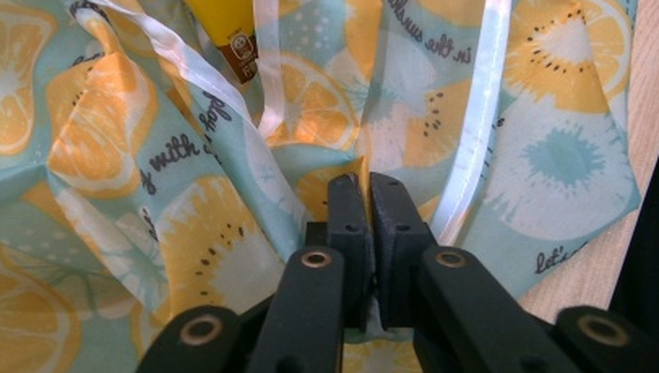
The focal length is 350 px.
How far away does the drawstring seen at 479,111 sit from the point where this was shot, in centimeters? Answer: around 9.7 cm
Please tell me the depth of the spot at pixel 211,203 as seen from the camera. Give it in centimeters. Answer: around 9.3 cm
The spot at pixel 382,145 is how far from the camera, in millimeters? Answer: around 116 mm
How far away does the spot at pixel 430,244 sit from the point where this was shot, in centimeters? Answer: around 7.8 cm
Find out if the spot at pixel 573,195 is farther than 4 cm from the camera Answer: yes
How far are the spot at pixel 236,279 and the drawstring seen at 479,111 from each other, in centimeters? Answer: around 8.1 cm
